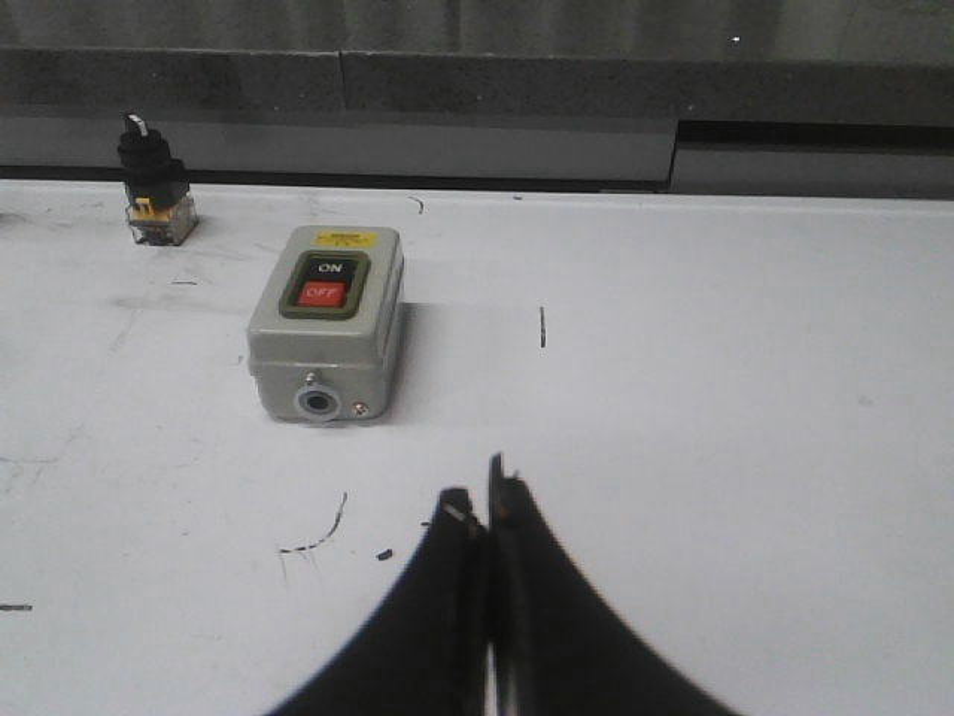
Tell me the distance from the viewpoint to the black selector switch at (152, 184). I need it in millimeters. 437 mm from the camera.
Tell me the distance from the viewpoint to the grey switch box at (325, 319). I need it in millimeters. 310 mm from the camera.
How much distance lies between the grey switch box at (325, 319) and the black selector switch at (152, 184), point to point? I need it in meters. Around 0.198 m.
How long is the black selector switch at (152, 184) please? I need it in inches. Roughly 2.8 in.
